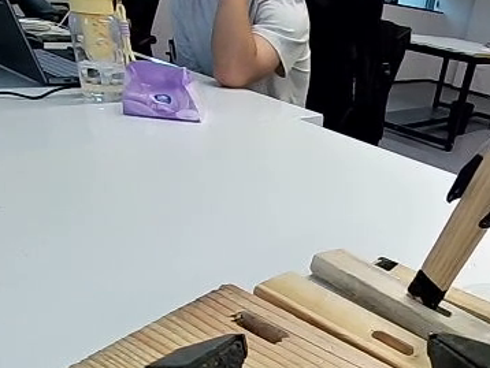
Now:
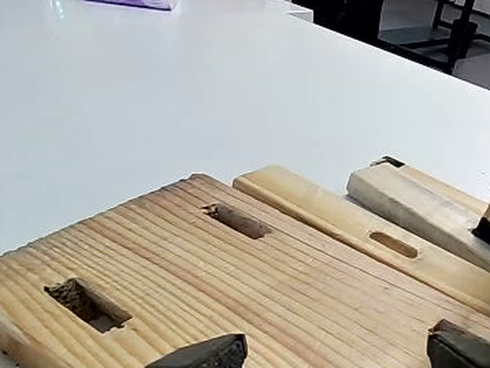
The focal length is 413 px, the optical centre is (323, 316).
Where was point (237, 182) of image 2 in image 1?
[257, 289]
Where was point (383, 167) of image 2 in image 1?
[384, 268]
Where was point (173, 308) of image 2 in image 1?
out of view
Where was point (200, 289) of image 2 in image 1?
out of view
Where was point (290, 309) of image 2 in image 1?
out of view
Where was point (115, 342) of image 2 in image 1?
out of view
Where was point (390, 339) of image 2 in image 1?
out of view
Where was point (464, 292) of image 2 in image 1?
out of view
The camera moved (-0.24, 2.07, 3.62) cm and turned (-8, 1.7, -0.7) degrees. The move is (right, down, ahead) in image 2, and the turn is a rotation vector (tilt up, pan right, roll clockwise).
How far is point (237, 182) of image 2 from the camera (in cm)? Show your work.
Match in image 1: (257, 289)
Lens distortion: small
Without the rotation = (257, 289) rotated by (8, -1.7, 0.7) degrees = (244, 229)
Disparity in y = 229 - 182 = 47 px
Pixels from centre = 229 - 316 = -87 px
Depth = (focal length × move down - pixels from centre × move ahead) / disparity = (413 × 2.07 - (-87) × 3.62) / 47 = (854.91 - (-314.94)) / 47 = 1169.85 / 47 = 24.9 cm
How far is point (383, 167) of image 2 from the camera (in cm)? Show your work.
Match in image 1: (384, 268)
Lens distortion: small
Without the rotation = (384, 268) rotated by (8, -1.7, 0.7) degrees = (374, 209)
Disparity in y = 209 - 167 = 42 px
Pixels from centre = 209 - 316 = -107 px
Depth = (focal length × move down - pixels from centre × move ahead) / disparity = (413 × 2.07 - (-107) × 3.62) / 42 = (854.91 - (-387.34)) / 42 = 1242.25 / 42 = 29.6 cm
